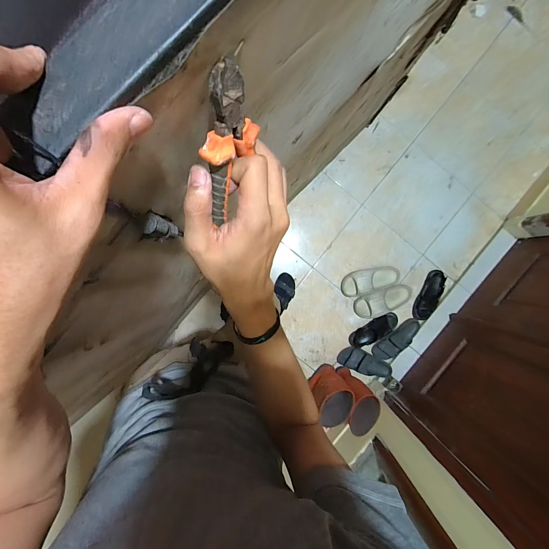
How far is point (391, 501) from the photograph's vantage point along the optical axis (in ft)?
1.020

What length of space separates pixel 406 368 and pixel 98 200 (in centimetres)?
170.7

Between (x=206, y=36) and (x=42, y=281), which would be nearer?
(x=42, y=281)

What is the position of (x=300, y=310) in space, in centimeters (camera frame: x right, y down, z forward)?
(13.4, 18.5, 156.7)

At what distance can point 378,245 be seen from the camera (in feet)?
5.194

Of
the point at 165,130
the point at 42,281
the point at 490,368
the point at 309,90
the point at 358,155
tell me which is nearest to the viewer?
the point at 42,281

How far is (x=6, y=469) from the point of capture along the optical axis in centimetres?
20.5

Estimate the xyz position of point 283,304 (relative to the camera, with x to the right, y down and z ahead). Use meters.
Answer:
(0.043, 0.145, 1.480)

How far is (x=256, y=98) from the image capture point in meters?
0.271

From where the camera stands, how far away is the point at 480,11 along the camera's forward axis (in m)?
1.619

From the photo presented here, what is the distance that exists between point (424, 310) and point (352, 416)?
70.5cm

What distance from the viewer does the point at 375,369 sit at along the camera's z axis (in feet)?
5.126

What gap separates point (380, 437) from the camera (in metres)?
1.283

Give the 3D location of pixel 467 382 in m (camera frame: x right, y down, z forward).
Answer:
(0.824, 0.463, 1.294)

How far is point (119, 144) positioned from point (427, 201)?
5.686 ft

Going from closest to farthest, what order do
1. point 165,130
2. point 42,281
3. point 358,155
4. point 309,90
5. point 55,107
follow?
point 42,281 → point 55,107 → point 165,130 → point 309,90 → point 358,155

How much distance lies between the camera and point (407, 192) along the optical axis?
1.592m

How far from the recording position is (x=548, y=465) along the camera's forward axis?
0.837 m

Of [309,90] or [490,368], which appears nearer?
[309,90]

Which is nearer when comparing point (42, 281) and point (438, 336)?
point (42, 281)

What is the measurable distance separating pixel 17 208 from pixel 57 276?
0.031 metres

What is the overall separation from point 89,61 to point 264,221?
144mm

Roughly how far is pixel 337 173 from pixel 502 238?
0.990 meters
